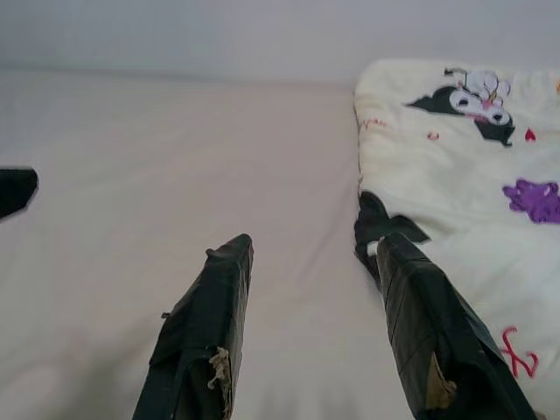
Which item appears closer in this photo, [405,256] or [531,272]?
[405,256]

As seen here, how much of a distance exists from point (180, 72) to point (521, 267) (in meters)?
0.904

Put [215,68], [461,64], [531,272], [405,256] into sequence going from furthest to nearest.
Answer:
[215,68]
[461,64]
[531,272]
[405,256]

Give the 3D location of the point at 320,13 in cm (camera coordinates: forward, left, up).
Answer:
(80.9, -9.5, 44.4)

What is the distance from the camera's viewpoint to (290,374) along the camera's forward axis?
0.370m

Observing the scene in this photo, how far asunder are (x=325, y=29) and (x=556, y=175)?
1.848 ft

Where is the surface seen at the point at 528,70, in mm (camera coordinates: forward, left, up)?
(753, -533, 292)

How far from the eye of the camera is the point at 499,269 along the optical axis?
338mm

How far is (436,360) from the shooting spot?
66 millimetres

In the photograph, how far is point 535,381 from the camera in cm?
31.1

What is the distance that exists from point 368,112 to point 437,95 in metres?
0.145

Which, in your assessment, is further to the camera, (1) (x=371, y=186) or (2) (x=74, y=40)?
(2) (x=74, y=40)

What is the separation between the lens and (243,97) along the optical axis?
86.1 cm

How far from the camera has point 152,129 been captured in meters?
0.779

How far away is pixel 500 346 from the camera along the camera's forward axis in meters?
0.331

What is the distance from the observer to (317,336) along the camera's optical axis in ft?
1.315

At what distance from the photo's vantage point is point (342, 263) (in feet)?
1.559

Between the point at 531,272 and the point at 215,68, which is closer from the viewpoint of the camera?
the point at 531,272

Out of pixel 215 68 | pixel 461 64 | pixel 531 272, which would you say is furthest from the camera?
pixel 215 68

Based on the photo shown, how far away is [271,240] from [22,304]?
331 mm

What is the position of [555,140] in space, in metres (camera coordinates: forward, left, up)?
(0.604, -0.474, 0.114)

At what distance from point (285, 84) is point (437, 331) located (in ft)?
2.971

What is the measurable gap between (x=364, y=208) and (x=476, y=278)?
18.4 cm
